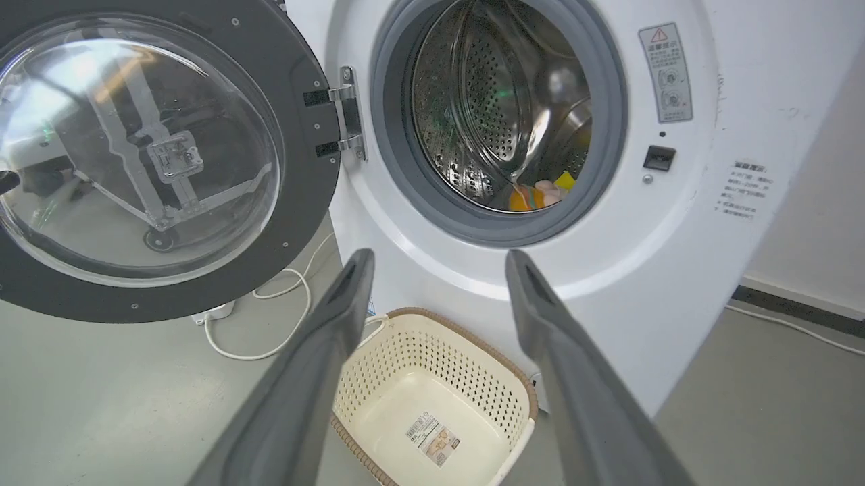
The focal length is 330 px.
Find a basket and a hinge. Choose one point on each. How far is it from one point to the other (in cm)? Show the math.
Basket: pixel (434, 419), depth ≈ 59.5 cm
Hinge: pixel (343, 95), depth ≈ 48.9 cm
Gap in the image plane ≈ 55.7 cm
Depth gap = 59.5 - 48.9 = 10.6 cm
Straight-line distance = √(gap in the image plane² + depth gap²) = √(55.7² + 10.6²) = 56.7 cm
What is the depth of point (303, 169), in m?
0.49
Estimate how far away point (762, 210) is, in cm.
26.2
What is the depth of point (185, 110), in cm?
33.4
